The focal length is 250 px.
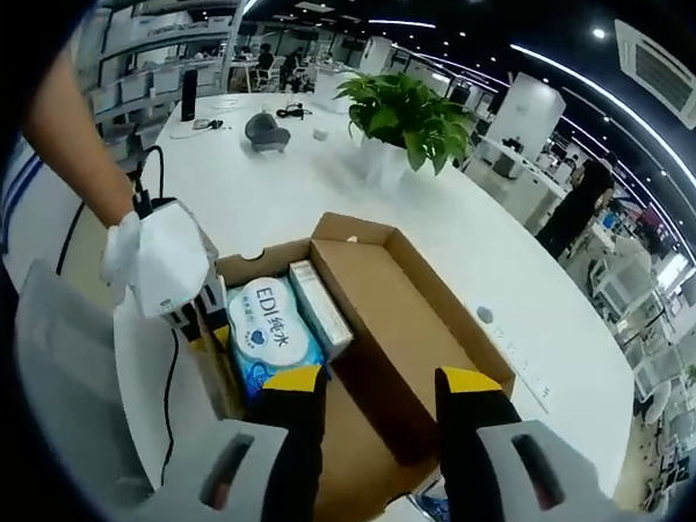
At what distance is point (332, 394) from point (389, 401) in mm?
70

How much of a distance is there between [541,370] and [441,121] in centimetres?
58.3

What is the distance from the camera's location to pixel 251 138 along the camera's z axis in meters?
0.581

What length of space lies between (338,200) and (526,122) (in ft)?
18.126

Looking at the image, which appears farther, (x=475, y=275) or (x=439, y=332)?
(x=475, y=275)

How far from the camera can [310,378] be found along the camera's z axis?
96 mm

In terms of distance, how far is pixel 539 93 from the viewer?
294.9cm

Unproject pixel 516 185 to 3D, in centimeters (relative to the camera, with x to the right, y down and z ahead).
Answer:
(206.8, -95.6, 240.5)

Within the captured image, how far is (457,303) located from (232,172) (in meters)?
0.550

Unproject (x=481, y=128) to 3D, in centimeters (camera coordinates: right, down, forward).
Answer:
(288.4, -297.1, 423.9)

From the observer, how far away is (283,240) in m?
0.409

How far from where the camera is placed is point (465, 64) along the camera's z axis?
386.8 cm

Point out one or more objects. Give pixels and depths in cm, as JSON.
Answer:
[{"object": "white desk", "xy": [332, 185], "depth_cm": 57.6}, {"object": "potted plant", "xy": [407, 115], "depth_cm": 47.5}, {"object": "cardboard shoe box", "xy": [378, 312], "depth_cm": 26.1}]

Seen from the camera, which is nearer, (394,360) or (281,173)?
(394,360)

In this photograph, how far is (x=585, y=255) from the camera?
67.58 inches

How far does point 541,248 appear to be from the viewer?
693 mm

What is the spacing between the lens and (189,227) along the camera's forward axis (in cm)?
15.8

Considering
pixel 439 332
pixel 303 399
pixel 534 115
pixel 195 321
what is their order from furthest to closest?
pixel 534 115
pixel 439 332
pixel 195 321
pixel 303 399
